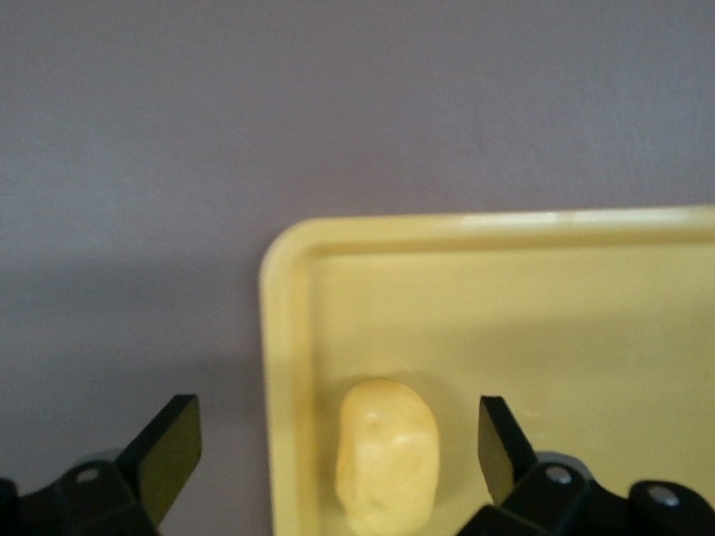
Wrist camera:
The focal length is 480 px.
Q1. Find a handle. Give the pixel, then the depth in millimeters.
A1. No handle in view, so I can't say.

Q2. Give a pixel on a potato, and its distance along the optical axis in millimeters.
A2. x=388, y=457, 272 mm

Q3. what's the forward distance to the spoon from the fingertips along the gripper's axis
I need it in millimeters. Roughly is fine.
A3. I'd need a view that shows the spoon, and this one doesn't.

